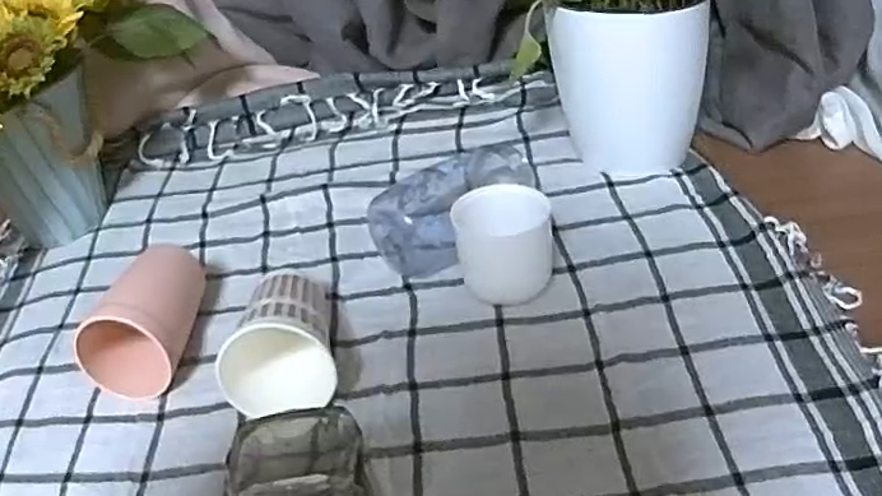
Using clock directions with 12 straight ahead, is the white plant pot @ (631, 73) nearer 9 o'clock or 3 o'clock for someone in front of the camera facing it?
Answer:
9 o'clock
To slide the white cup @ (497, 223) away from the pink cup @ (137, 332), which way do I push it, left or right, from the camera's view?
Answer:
right
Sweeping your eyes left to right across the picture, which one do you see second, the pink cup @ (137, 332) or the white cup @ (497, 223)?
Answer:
the white cup
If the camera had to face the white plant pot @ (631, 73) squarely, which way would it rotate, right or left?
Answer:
right
